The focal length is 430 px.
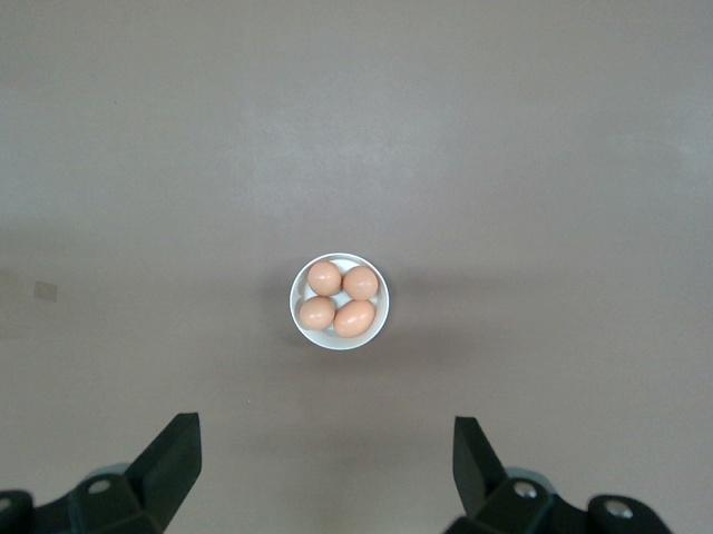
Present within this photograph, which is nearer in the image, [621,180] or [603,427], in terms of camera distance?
[621,180]

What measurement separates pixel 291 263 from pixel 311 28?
28.9cm

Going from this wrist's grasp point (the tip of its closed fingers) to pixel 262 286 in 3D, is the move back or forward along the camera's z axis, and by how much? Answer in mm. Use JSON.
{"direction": "forward", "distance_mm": 398}

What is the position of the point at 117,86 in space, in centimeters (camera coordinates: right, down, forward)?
(-29.8, -22.6, 52.7)

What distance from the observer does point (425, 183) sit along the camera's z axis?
0.545 meters

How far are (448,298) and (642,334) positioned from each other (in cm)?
26.8

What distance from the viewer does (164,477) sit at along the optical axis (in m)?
0.121

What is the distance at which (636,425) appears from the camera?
59.0cm

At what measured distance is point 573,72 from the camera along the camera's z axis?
1.731 feet

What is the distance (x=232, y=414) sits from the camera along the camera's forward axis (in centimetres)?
58.6

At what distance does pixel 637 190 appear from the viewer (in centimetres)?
54.8

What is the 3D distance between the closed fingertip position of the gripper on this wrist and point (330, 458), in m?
0.478

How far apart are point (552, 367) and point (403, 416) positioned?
21.1 centimetres

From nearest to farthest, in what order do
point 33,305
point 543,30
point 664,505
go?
point 543,30 < point 33,305 < point 664,505

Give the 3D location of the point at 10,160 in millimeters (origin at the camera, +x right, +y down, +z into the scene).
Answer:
(-439, -136, 538)

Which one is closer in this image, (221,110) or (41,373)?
(221,110)

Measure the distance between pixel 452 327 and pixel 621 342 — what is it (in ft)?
0.751

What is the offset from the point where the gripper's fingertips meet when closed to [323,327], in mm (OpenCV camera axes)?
(-32, 11, 358)

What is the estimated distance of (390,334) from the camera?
0.571m

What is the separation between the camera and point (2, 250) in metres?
0.554

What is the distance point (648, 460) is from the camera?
23.47 inches

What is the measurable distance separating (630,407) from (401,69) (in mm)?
544

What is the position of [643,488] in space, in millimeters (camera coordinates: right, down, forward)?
(400, 311, 601)

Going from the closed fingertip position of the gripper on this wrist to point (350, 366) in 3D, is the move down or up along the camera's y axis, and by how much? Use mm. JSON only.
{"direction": "down", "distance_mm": 71}

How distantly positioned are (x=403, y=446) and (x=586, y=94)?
1.697ft

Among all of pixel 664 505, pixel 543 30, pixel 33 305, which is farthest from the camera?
pixel 664 505

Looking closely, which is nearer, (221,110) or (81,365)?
(221,110)
